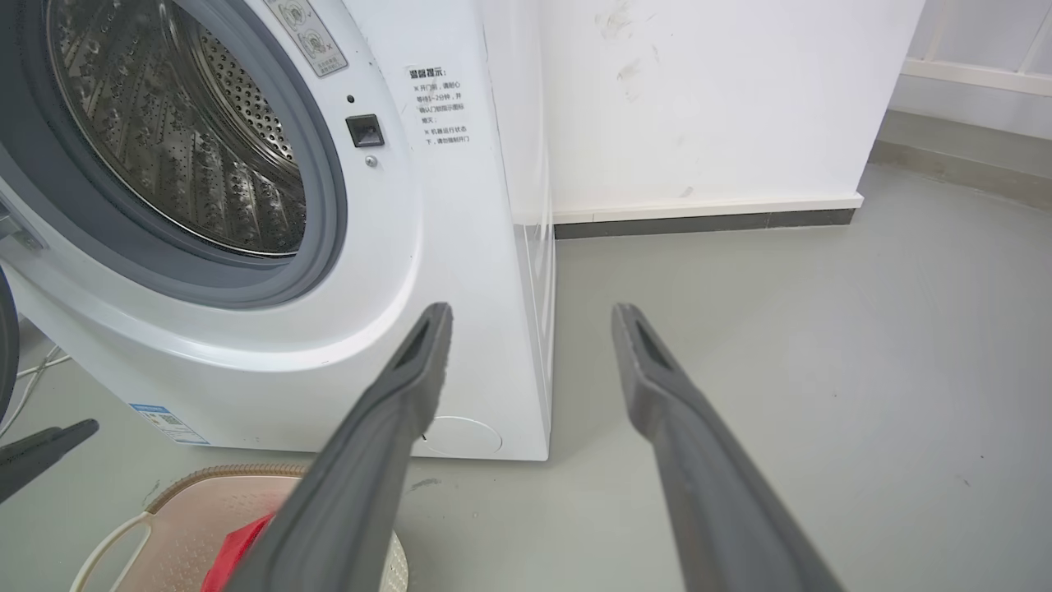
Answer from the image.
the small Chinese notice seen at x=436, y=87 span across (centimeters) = 3
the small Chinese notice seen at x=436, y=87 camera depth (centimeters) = 25
